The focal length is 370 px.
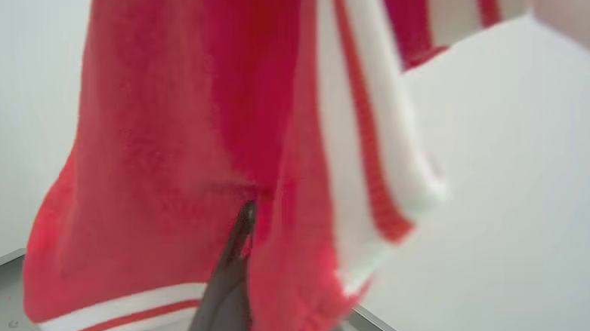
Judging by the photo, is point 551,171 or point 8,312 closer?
point 551,171

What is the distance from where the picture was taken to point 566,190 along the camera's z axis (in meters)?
0.494

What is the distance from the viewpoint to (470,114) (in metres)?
0.522

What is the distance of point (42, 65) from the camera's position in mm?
481

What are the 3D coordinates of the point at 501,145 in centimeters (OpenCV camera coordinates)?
(26.9, -2.6, 51.4)

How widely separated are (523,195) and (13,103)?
70.5 cm

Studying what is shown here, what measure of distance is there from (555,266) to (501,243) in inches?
2.68

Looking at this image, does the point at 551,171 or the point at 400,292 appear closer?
the point at 551,171

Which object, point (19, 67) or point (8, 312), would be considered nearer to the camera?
point (19, 67)

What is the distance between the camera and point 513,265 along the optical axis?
1.803 ft

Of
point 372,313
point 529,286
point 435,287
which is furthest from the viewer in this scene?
point 372,313

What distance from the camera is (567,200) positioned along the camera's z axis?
0.498 m

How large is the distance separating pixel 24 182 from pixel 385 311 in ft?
2.148

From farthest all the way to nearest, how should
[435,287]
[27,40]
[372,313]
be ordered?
1. [372,313]
2. [435,287]
3. [27,40]

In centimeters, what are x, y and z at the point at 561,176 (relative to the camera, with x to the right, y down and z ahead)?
(33.1, 1.4, 49.3)

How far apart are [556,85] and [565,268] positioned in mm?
242

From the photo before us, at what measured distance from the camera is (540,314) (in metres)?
0.550

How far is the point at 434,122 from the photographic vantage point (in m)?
0.545

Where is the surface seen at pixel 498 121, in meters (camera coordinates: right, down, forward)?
(0.262, -0.056, 0.508)

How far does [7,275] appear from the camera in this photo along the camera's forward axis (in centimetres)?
60.6

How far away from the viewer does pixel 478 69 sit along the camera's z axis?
502 mm

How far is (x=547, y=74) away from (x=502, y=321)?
1.188ft
